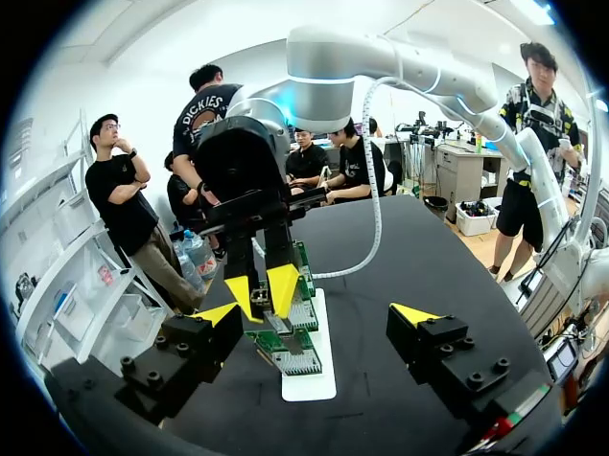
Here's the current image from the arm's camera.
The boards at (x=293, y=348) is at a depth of 18.6 cm.
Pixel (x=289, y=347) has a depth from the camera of 18.4 cm.
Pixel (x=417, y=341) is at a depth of 6.4 cm.
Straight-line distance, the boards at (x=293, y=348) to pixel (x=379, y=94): 297.3 cm.
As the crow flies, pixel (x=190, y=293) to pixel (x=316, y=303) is 119.9 cm.
